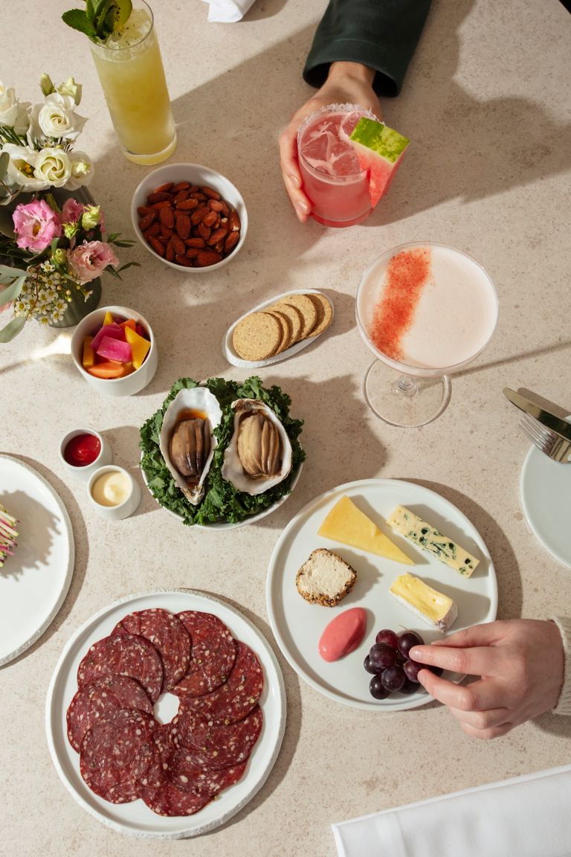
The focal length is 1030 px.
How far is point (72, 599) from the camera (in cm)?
90.7
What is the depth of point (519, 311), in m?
0.966
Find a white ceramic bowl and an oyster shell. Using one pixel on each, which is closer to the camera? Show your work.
White ceramic bowl: at (199, 180), depth ≈ 97.2 cm
Oyster shell: at (190, 439), depth ≈ 86.8 cm
Comparison: 86.8 < 97.2
Closer: oyster shell
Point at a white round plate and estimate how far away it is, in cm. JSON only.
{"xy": [137, 809], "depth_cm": 84.9}
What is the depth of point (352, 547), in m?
0.905
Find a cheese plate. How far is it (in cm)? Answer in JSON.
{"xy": [372, 587], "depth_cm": 89.4}
